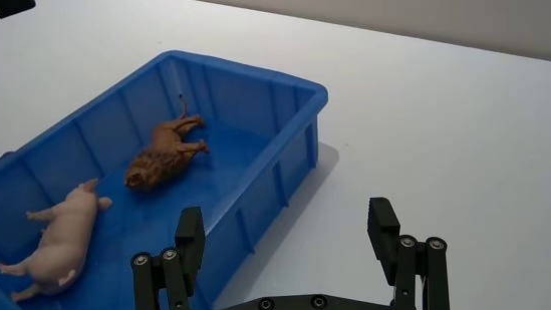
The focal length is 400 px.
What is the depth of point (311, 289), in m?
0.26
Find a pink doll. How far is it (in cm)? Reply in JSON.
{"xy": [60, 235], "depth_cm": 27.0}
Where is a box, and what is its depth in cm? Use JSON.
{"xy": [256, 78], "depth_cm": 33.5}
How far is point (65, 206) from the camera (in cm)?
29.1
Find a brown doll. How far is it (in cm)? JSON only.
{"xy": [164, 155], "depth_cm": 32.9}
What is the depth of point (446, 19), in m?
0.47
